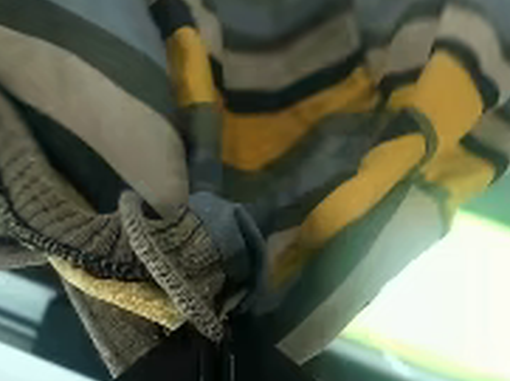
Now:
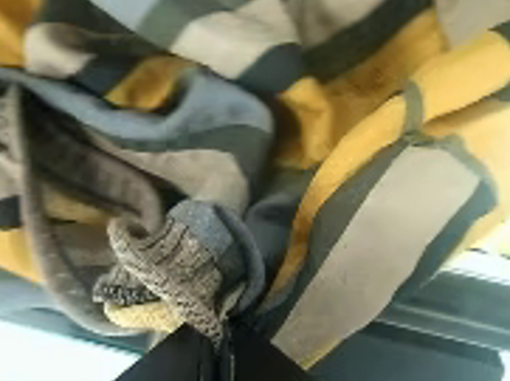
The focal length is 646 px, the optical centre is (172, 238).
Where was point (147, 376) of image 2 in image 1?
on the gripper
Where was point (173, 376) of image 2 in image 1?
on the gripper
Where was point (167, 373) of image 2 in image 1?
on the gripper
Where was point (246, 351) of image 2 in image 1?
on the gripper
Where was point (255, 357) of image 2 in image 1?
on the gripper
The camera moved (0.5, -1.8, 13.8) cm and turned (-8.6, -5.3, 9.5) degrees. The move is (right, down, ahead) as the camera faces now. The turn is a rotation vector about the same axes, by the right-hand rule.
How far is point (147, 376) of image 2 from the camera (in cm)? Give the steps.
Match in image 1: it moves with the camera, so can't triangulate
Depth ≈ 12.3 cm
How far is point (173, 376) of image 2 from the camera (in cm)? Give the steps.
Match in image 1: it moves with the camera, so can't triangulate
Depth ≈ 12.3 cm
